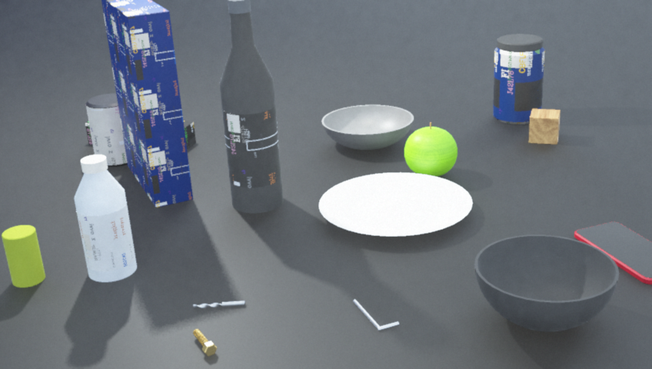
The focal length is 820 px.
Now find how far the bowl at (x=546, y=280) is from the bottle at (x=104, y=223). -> 527 mm
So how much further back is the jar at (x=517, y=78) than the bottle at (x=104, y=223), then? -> 450 mm
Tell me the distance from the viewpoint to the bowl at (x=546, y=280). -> 941 mm
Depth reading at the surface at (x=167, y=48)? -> 1151 mm
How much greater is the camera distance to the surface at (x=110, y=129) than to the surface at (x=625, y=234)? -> 315 mm
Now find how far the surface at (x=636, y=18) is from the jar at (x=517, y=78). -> 952 mm
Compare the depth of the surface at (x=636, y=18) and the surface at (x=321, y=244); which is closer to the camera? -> the surface at (x=321, y=244)
